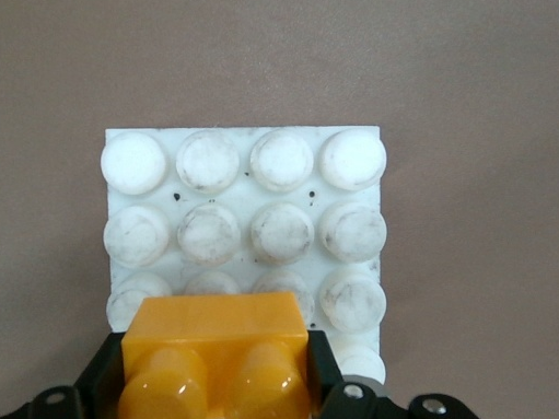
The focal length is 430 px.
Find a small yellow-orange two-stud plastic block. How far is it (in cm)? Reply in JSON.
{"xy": [206, 359], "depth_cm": 13.8}
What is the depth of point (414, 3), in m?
0.202
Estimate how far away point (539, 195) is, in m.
0.208
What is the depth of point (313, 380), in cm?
13.2
